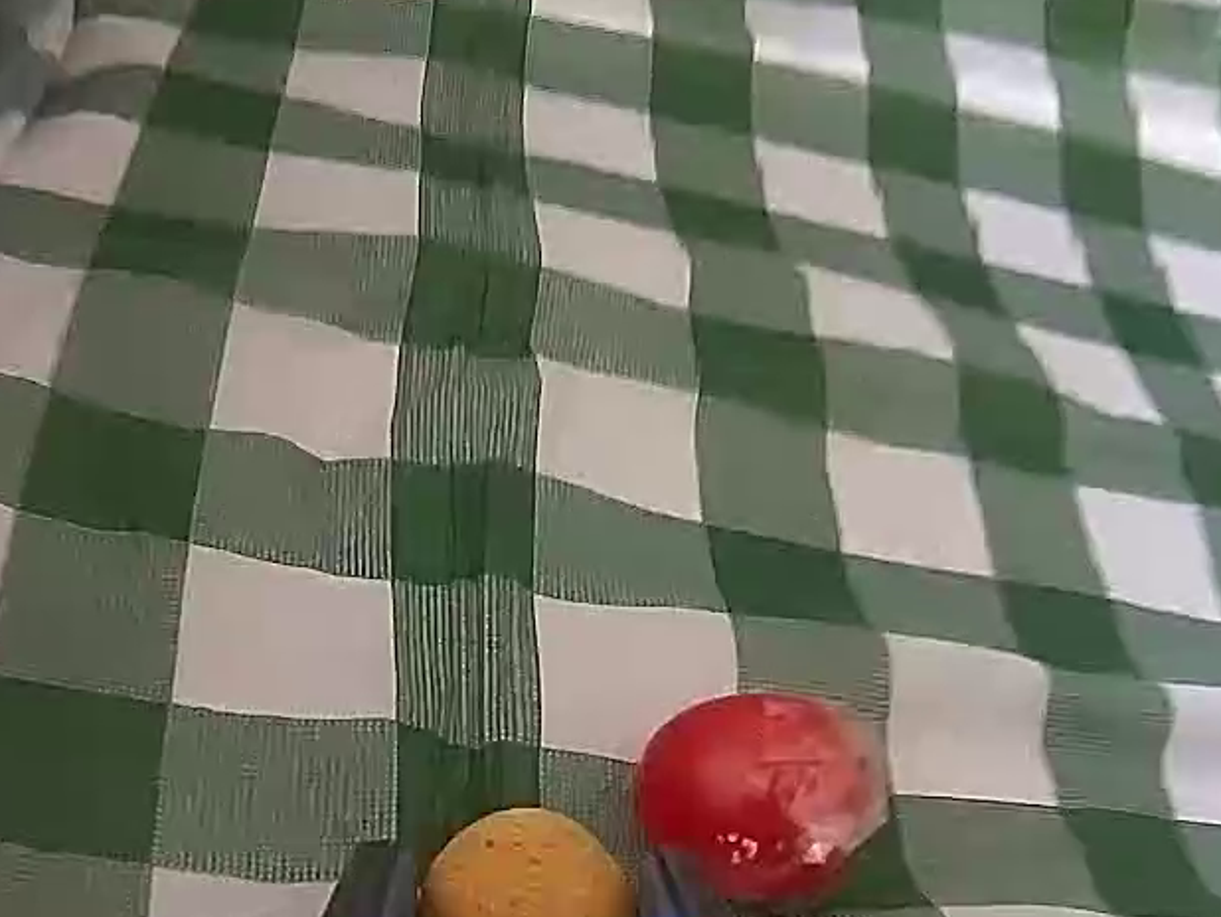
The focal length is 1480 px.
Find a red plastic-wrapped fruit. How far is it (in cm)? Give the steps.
Location: (765, 791)
Endpoints: (637, 797), (886, 797)
Apparent size = 886 − 637 = 249 px
Actual size ≈ 3.6 cm
Distance from the camera = focal length × actual size / apparent size = 1480 × 3.6 / 249 = 21.4 cm
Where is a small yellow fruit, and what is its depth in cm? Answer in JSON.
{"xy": [524, 906], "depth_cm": 13.9}
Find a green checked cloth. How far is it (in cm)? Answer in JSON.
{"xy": [1117, 4], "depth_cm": 41.0}
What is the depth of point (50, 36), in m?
0.310
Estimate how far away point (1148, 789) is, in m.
0.251
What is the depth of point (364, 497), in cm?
24.8
